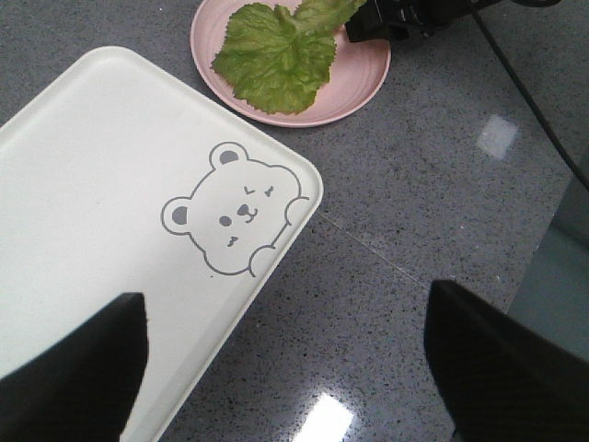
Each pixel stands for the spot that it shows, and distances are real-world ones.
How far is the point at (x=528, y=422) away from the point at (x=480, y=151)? Roughly 41.4 cm.
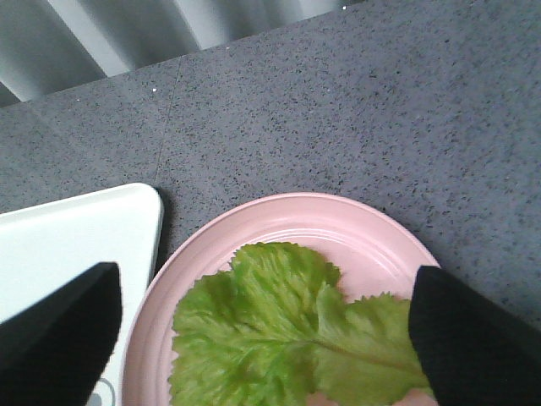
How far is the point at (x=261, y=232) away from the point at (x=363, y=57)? Roughly 20.2 cm.
